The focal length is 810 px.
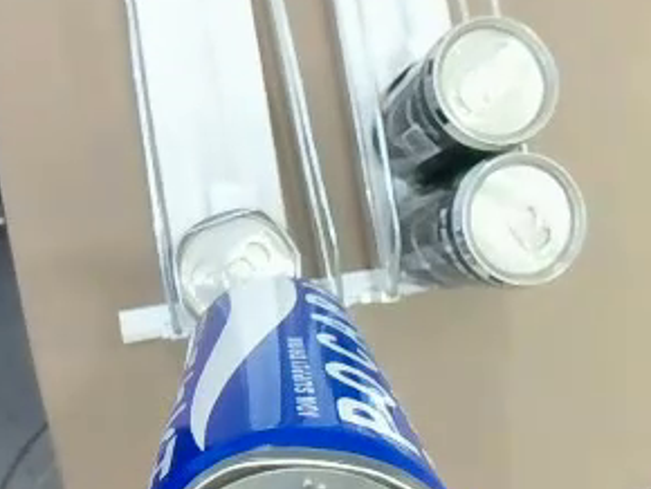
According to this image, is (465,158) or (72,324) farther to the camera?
(72,324)

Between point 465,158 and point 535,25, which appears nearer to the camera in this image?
point 465,158

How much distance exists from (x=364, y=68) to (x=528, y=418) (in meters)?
0.230

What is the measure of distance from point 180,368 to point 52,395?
0.076 metres

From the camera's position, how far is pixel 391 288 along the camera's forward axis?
0.456 metres

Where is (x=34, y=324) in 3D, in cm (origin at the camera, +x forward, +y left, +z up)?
(44.0, 16.6, -4.3)

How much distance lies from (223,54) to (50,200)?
0.129 m

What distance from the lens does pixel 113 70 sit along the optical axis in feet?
1.485

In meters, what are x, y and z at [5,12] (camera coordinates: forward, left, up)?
(0.447, 0.188, 0.142)

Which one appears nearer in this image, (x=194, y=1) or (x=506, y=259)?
(x=506, y=259)

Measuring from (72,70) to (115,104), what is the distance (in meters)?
0.033

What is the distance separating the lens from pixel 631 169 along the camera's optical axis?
1.609ft

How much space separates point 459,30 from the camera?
326 mm

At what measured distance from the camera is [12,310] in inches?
51.82

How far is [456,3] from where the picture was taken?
0.480m

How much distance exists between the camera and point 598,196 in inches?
19.15

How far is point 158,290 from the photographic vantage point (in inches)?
17.70

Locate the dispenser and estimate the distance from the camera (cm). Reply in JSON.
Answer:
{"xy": [191, 21], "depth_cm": 45.5}
